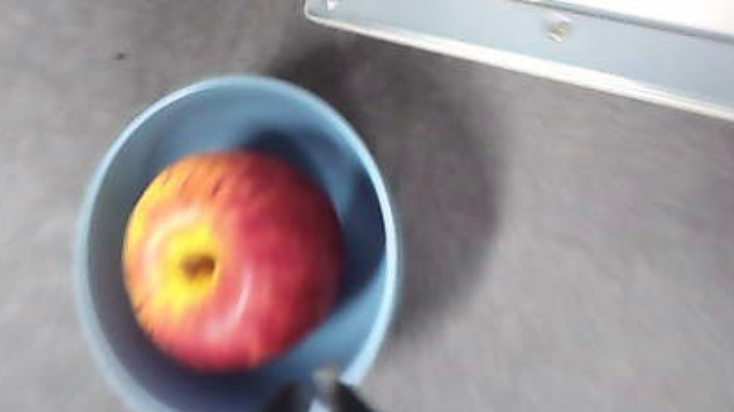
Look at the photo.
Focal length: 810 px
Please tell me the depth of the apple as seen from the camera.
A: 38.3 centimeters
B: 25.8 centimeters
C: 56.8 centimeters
B

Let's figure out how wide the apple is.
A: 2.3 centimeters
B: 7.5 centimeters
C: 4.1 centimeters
B

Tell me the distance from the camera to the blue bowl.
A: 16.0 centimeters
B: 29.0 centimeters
B

